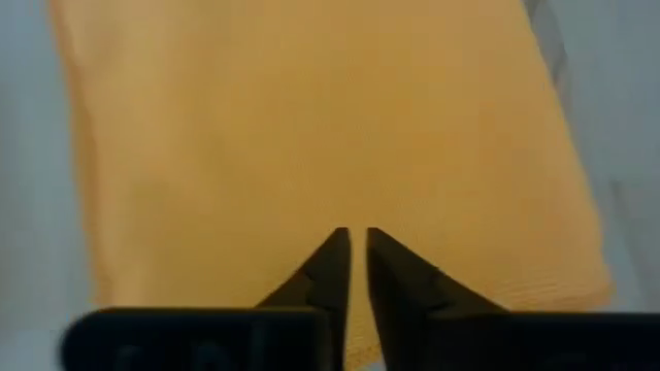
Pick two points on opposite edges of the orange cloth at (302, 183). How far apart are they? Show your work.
Actual size ≈ 22.0 cm
Edge pixels: (80, 183), (585, 183)
Size in the image = 585 − 80 = 505 px
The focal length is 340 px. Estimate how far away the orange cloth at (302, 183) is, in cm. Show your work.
Distance from the camera = focal length × actual size / size in the image = 340 × 22.0 / 505 = 14.8 cm
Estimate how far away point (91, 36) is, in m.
0.149
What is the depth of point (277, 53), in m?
0.148
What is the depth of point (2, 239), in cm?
14.1
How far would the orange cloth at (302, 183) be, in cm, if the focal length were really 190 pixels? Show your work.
Distance from the camera = focal length × actual size / size in the image = 190 × 22.0 / 505 = 8.3 cm
